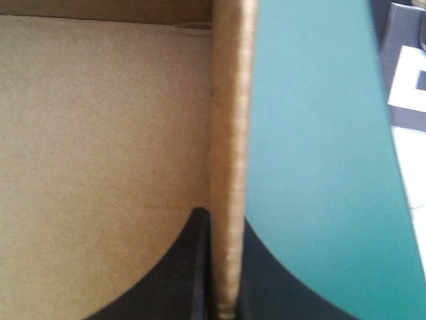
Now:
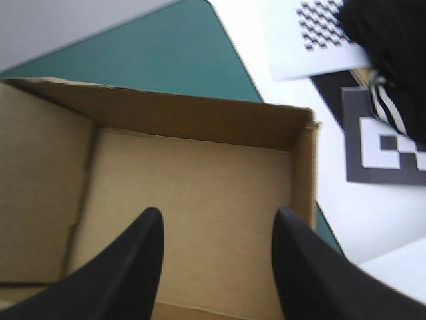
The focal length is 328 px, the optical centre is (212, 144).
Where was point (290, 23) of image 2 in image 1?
out of view
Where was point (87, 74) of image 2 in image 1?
out of view
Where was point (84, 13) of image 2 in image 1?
out of view
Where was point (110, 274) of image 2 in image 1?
on the gripper
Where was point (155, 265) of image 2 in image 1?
on the gripper
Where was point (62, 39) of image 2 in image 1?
out of view
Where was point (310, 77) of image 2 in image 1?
out of view
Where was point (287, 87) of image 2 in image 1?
out of view
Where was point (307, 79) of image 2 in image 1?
out of view
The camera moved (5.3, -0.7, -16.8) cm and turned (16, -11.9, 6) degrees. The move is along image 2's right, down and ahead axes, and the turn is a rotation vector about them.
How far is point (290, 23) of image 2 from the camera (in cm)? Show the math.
Match in image 1: out of view, so can't triangulate
Estimated depth ≈ 43.6 cm
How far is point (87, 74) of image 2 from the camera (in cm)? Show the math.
Match in image 1: out of view, so can't triangulate
Estimated depth ≈ 41.1 cm
